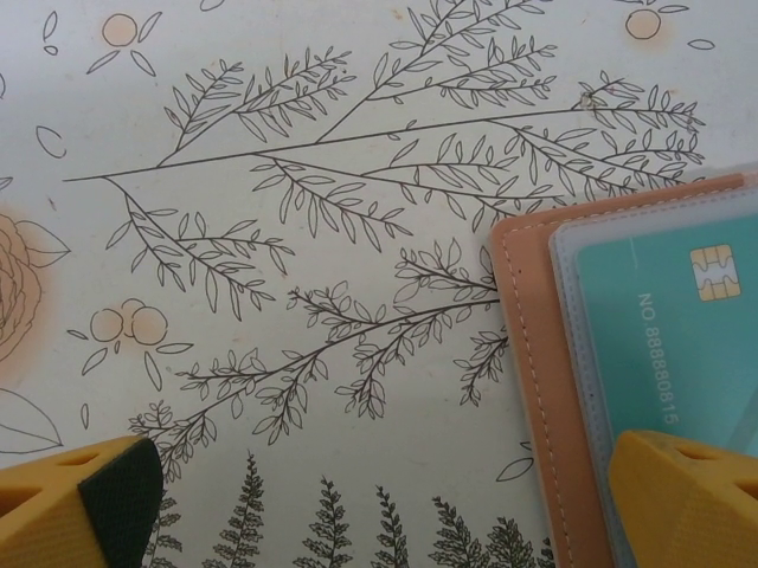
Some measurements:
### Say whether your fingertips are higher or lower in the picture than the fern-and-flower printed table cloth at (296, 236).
In the picture, the fingertips appear lower than the fern-and-flower printed table cloth at (296, 236).

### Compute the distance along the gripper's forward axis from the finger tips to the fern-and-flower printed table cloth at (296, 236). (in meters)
About 0.04 m, forward only.

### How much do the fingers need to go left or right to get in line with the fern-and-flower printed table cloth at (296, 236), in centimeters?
Something like 2 cm left.

